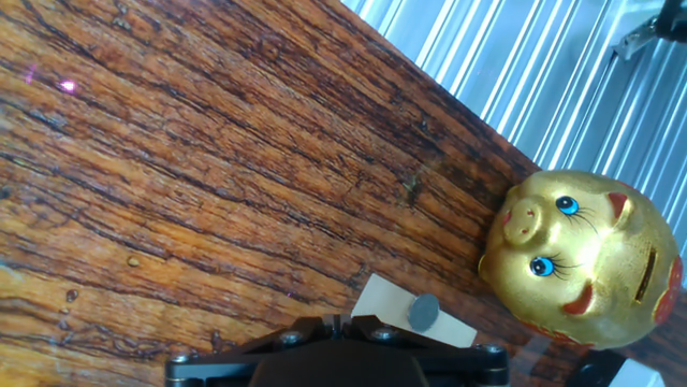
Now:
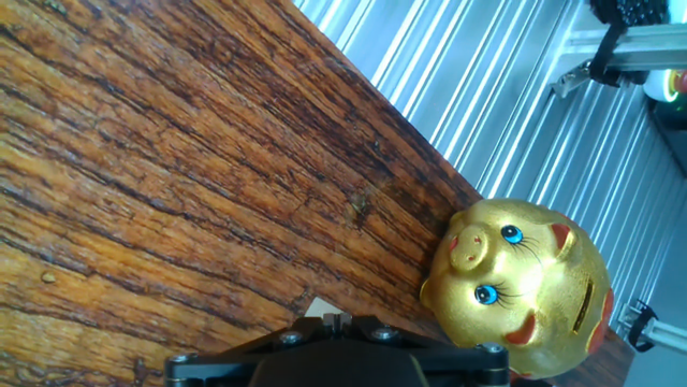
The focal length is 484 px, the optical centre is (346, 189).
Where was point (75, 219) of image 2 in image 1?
[152, 210]
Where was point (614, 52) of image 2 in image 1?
[682, 5]
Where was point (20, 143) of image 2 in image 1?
[102, 146]
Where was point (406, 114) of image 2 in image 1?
[453, 91]
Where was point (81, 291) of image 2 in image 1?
[161, 273]
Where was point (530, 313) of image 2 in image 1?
[587, 283]
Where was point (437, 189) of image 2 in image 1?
[491, 164]
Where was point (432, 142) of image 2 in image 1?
[483, 117]
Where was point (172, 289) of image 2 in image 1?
[240, 268]
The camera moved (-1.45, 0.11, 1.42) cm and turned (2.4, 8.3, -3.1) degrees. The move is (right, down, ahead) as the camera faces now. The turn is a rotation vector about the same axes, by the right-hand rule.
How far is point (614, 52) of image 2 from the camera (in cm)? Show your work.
Same point in image 1: (682, 5)
Lens distortion: small
Corrected for the turn = (682, 5) rotated by (-2.4, -8.3, 3.1) degrees = (591, 57)
Disparity in x = 591 - 614 = -23 px
Pixels from centre = 591 - 346 = 245 px
Depth = (focal length · move right - pixels from centre · move ahead) / disparity = (484 · (-1.45) - 245 · 1.42) / (-23) = (-701.8 - 347.9) / (-23) = -1049.7 / (-23) = 45.6 cm
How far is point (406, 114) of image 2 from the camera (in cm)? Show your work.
Same point in image 1: (453, 91)
Lens distortion: small
Corrected for the turn = (453, 91) rotated by (-2.4, -8.3, 3.1) degrees = (385, 118)
Disparity in x = 385 - 406 = -21 px
Pixels from centre = 385 - 346 = 39 px
Depth = (focal length · move right - pixels from centre · move ahead) / disparity = (484 · (-1.45) - 39 · 1.42) / (-21) = (-701.8 - 55.38) / (-21) = -757.18 / (-21) = 36.1 cm
